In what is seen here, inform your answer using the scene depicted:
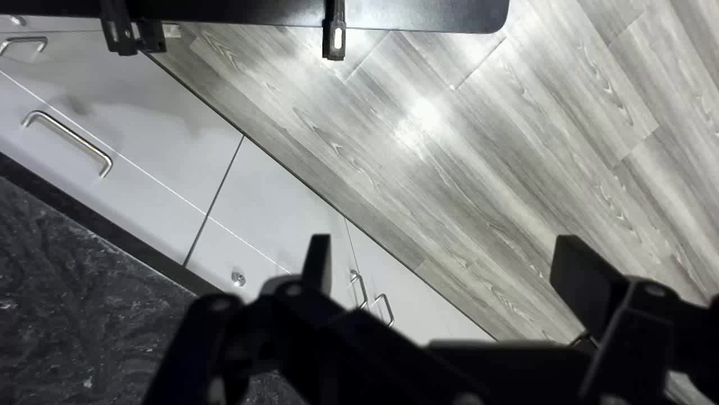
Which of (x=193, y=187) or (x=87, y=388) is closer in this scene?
(x=87, y=388)

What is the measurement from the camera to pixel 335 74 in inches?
46.87

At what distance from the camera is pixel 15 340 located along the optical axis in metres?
0.479

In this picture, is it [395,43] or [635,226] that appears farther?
[635,226]

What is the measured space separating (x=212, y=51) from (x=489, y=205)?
101.5cm

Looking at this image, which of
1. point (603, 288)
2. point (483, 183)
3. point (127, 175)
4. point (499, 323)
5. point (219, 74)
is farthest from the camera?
point (499, 323)

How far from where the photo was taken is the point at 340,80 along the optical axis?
1.201 meters

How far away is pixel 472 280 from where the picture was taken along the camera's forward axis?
1.599 m

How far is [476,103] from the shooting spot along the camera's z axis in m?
1.293

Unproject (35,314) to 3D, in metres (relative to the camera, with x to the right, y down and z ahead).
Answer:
(-0.374, 0.127, 0.472)

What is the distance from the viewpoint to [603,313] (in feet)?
0.417

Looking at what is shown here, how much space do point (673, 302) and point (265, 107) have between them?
118.3 cm

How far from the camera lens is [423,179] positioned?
138.1cm

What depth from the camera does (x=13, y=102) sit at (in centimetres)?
50.9

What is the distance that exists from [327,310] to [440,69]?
1.228 m

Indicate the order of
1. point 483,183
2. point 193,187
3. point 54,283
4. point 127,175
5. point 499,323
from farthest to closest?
point 499,323
point 483,183
point 193,187
point 127,175
point 54,283

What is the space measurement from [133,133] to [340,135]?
0.660 meters

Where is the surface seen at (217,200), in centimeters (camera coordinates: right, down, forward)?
(-27.4, -0.6, 77.6)

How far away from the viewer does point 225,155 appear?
3.153ft

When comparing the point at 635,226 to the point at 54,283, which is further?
the point at 635,226

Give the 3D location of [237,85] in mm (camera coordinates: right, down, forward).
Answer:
(-352, -331, 1156)

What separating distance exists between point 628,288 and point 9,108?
0.643 meters

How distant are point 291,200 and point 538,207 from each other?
915mm
